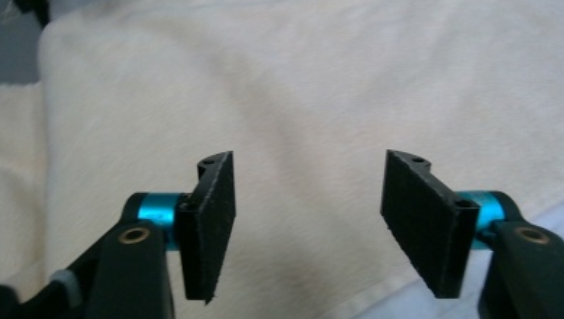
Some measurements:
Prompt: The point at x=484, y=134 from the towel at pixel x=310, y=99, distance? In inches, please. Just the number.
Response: 3.8

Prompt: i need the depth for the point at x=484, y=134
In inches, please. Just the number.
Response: 6.6

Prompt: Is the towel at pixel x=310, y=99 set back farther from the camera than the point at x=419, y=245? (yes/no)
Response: yes

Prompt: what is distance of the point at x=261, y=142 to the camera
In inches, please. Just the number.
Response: 7.2

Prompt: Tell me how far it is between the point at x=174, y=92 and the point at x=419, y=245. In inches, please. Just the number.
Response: 7.5

